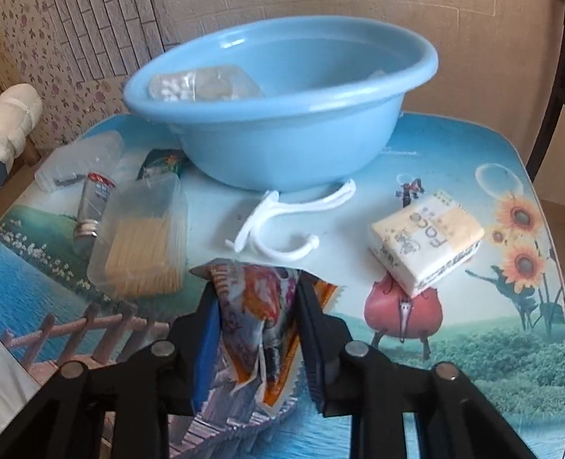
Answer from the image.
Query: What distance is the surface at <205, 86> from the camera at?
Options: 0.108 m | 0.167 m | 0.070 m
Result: 0.167 m
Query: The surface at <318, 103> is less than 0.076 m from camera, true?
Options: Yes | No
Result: No
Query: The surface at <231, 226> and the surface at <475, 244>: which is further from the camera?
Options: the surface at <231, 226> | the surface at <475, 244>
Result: the surface at <231, 226>
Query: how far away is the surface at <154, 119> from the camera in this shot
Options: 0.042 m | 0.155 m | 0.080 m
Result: 0.155 m
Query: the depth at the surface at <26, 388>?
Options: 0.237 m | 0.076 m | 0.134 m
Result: 0.134 m
